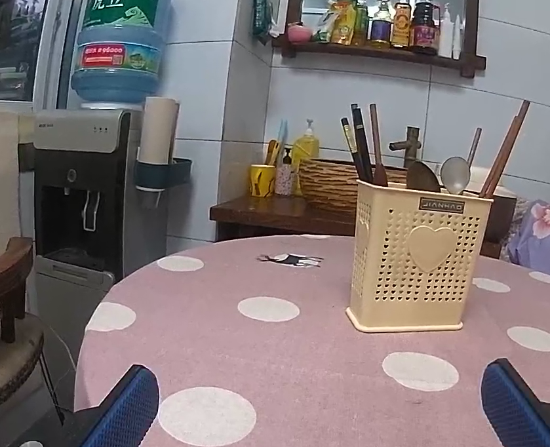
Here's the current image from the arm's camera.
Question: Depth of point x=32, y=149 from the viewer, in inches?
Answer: 38.1 in.

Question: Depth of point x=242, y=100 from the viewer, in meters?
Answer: 1.235 m.

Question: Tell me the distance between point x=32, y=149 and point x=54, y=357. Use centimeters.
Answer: 62.4 cm.

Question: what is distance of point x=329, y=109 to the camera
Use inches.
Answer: 56.3 in.

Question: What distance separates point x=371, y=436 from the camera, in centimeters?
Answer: 24.3 cm.

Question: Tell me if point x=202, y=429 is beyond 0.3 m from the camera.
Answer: No.

